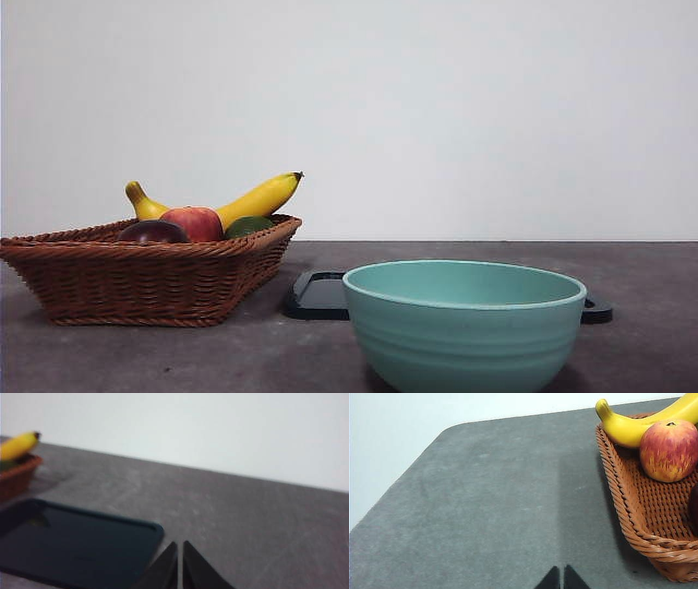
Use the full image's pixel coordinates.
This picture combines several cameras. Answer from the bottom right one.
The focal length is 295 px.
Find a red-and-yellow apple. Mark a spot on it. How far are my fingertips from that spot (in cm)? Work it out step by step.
Where the fingertips would meet: pixel (564, 574), depth ~ 12.3 cm
Red-and-yellow apple: pixel (669, 450), depth ~ 33.3 cm
Forward = object depth - fingertip depth = 33.3 - 12.3 = 21.0 cm
Right of the fingertips ~ 11.9 cm
Down from the fingertips ~ -9.0 cm
Straight-line distance = sqrt(forward**2 + right**2 + down**2) = sqrt(21.0**2 + 11.9**2 + (-9.0)**2) = 25.8 cm
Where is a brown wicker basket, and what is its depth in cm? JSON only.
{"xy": [655, 542], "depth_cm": 20.7}
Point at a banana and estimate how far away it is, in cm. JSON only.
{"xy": [668, 409], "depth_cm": 39.8}
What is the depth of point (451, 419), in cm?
70.2
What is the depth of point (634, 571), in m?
0.271
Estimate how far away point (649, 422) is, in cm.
38.6
